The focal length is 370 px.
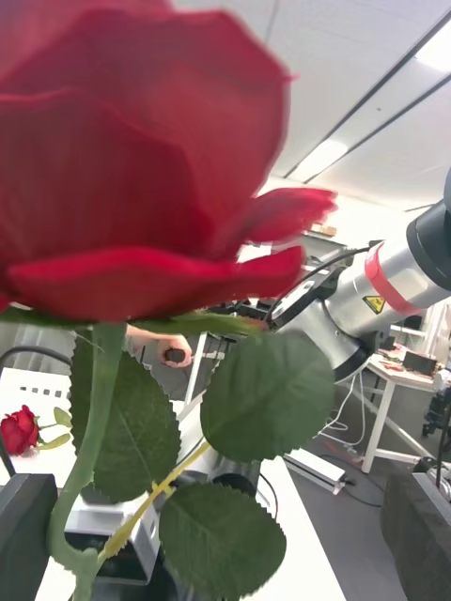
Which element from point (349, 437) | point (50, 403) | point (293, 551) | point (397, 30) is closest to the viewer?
point (293, 551)

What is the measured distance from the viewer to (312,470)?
230.3 cm

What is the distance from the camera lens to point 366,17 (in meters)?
2.448

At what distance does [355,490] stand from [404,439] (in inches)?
34.22

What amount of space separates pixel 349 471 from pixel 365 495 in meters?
0.248

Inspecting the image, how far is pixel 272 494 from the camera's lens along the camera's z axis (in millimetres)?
773

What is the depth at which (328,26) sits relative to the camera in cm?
259.4

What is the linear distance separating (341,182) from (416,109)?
6.409ft

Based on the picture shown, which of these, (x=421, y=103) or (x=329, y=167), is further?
(x=329, y=167)

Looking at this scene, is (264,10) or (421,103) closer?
(264,10)

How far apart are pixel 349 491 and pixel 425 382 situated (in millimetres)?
867

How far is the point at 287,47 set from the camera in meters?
2.873

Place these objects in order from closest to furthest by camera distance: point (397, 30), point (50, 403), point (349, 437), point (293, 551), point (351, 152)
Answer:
point (293, 551), point (50, 403), point (397, 30), point (349, 437), point (351, 152)

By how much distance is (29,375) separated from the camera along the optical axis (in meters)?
0.819

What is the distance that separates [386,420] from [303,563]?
9.859ft

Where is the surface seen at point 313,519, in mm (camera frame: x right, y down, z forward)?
(486, 1186, 1973)

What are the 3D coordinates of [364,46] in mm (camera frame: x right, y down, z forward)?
(1041, -1886, 2694)

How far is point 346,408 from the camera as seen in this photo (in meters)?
3.571

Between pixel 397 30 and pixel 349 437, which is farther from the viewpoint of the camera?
pixel 349 437

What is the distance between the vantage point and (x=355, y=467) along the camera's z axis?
8.581 feet

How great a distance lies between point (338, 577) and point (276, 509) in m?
1.280

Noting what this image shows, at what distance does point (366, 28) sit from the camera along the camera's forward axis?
8.332 ft

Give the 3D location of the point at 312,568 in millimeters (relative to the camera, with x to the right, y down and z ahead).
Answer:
(147, 444, 603)
